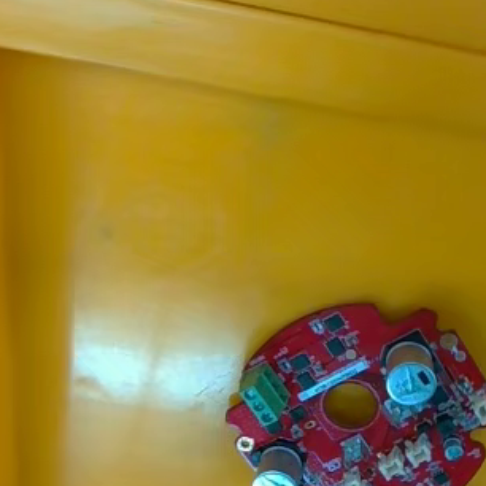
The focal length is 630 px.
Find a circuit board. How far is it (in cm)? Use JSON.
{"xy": [401, 462], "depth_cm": 21.9}
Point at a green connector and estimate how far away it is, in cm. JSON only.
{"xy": [266, 396], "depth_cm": 21.0}
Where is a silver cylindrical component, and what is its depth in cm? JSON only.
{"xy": [278, 477], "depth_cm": 21.6}
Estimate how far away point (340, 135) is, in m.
0.185
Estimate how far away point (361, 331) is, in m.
0.211
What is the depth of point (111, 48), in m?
0.113
